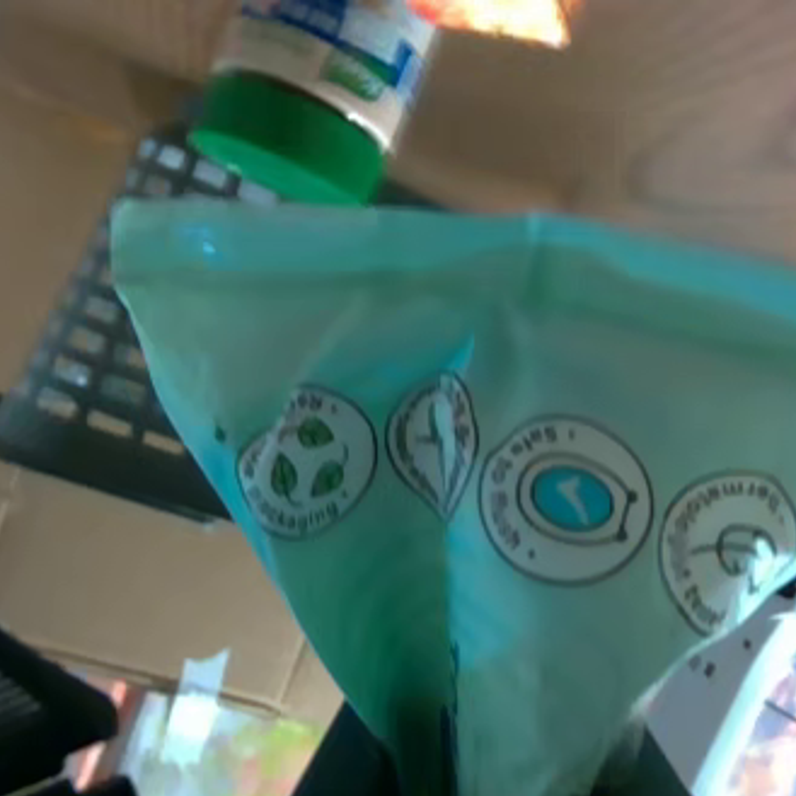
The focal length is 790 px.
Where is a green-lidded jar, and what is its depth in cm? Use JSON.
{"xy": [315, 71], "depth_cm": 25.4}
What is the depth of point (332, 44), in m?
0.254
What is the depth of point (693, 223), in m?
0.418
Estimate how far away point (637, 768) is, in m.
0.070
